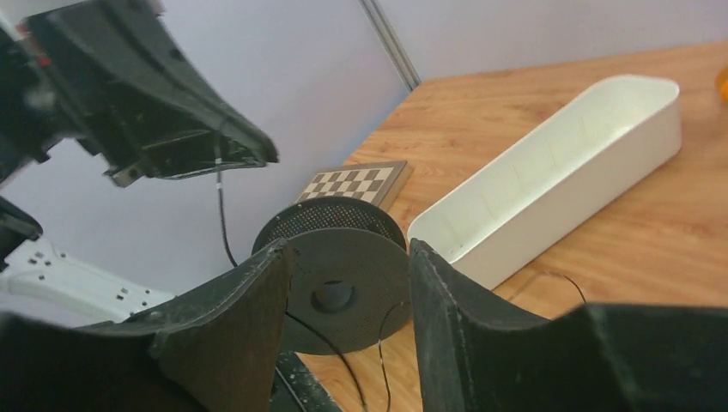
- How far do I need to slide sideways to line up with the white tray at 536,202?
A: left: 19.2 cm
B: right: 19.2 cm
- B
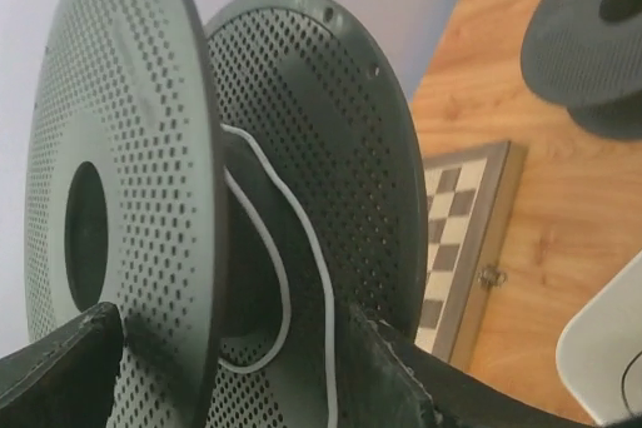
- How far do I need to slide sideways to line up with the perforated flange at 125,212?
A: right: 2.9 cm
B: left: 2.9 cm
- B
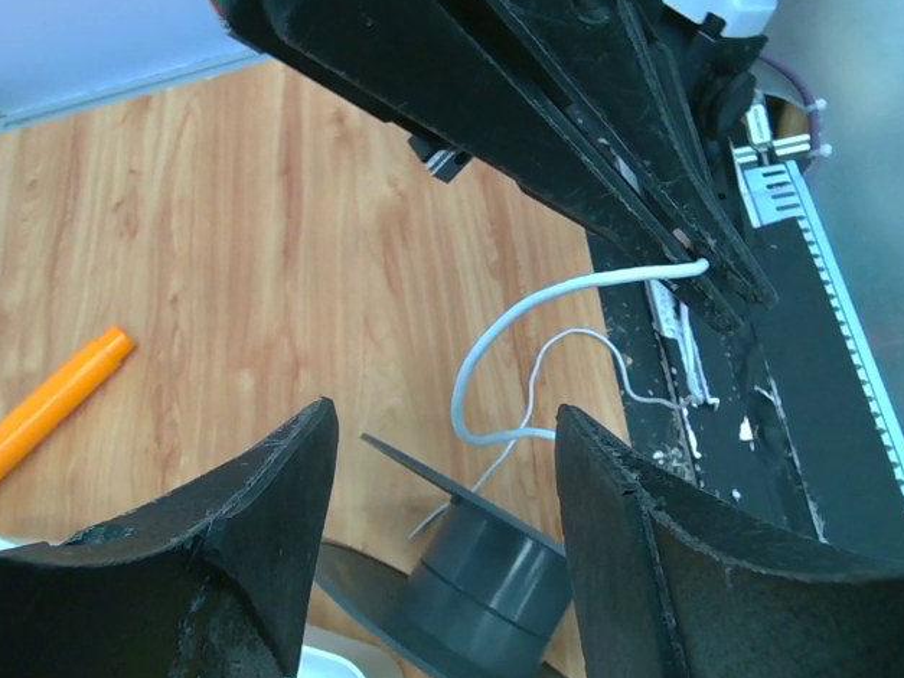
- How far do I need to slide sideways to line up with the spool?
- right: 0.9 cm
